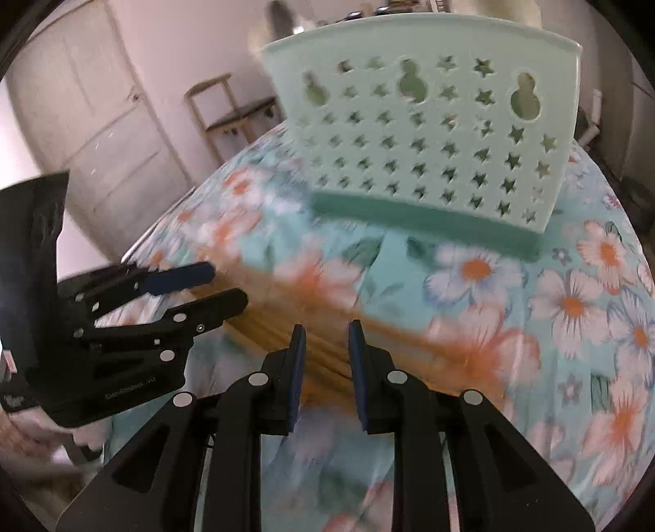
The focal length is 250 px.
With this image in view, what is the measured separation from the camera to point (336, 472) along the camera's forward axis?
8.4 centimetres

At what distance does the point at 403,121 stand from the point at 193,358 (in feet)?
0.619

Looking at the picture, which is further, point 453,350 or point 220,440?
point 453,350

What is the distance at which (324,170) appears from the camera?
173 millimetres

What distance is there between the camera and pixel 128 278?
0.134 meters

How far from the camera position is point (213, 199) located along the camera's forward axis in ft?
0.795

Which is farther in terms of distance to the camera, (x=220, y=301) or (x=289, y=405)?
(x=220, y=301)

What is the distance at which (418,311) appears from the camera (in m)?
0.126

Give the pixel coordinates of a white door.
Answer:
[94,122]

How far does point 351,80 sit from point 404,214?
0.309 ft

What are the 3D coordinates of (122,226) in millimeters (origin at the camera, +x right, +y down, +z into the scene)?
(-1375, -304, 1291)

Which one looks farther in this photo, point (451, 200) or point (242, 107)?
point (242, 107)

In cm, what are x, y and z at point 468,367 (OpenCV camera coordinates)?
(6.9, 4.6, 10.0)

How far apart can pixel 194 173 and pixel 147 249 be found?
1.637m

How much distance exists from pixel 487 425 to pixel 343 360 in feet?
0.253

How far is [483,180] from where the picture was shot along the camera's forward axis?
0.380 feet

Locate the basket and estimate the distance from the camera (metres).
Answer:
(430, 135), 0.114 metres

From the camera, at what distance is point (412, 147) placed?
125 millimetres

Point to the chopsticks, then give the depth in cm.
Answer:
[392, 339], 11.8 cm

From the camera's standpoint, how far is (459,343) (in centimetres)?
10.9
